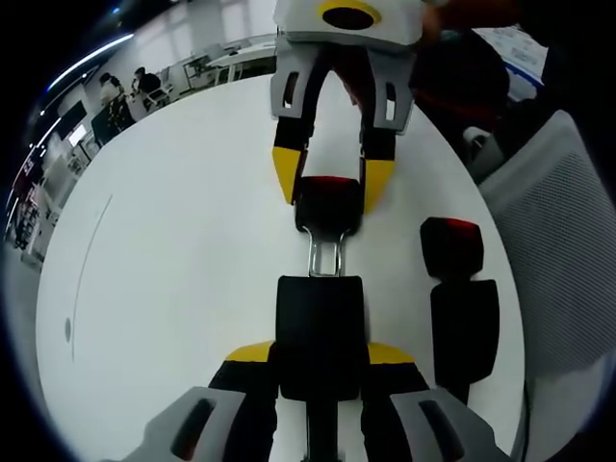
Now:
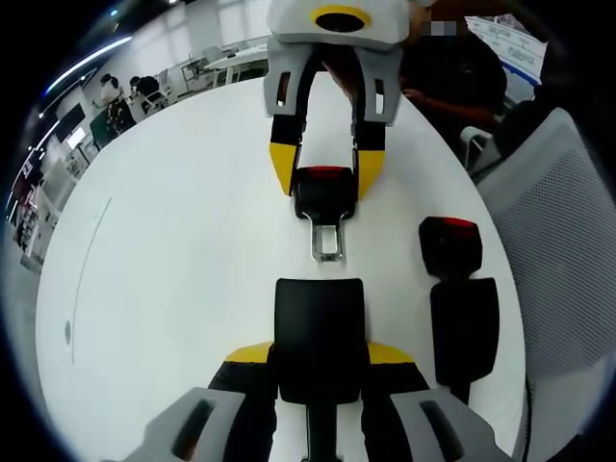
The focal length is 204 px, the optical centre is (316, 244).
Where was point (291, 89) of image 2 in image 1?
[298, 90]
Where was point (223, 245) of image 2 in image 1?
[225, 245]
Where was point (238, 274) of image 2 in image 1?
[239, 274]
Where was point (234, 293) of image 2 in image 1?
[235, 292]
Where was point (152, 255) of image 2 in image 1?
[154, 254]
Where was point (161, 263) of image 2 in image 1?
[162, 261]
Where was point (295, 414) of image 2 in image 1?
[294, 412]
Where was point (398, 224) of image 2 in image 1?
[400, 225]
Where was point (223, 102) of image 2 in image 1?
[225, 100]
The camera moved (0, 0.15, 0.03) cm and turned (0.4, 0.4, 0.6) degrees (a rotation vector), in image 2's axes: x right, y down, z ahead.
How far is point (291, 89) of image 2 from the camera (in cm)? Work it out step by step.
In image 1: (298, 90)
Lens distortion: too large to triangulate
Depth by eye: about 10.9 cm
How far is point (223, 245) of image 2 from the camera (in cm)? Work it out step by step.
In image 1: (225, 245)
Lens distortion: too large to triangulate
Depth by eye: about 16.6 cm
